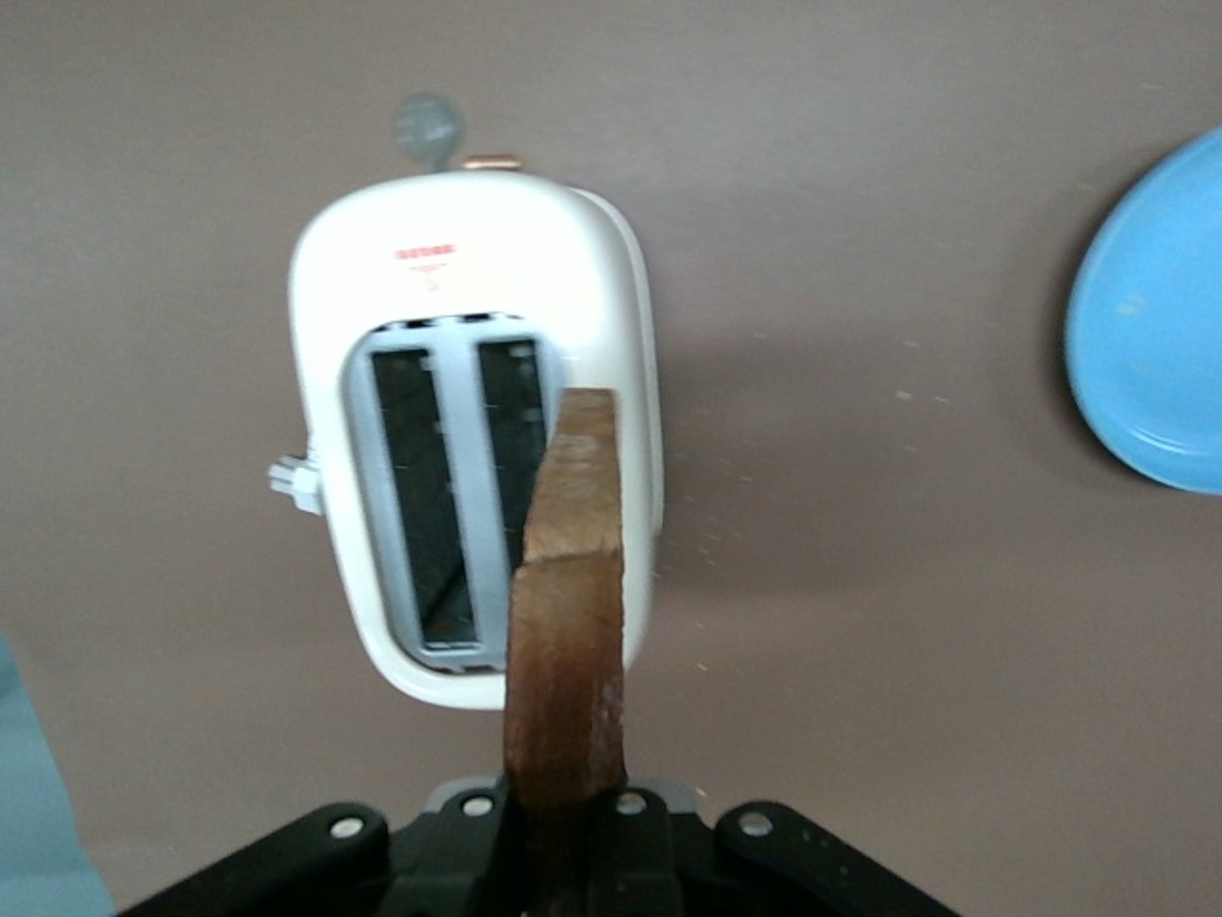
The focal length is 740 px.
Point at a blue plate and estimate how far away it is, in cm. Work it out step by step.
Pixel: (1142, 335)
Opposite edges: (1143, 180), (1143, 472)
Size in the image = 472 - 180 = 292 px
True size: about 15.8 cm
Depth = focal length * true size / size in the image = 740 * 15.8 / 292 = 40.0 cm
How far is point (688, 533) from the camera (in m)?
0.463
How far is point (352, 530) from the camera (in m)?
0.298
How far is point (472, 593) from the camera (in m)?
0.309
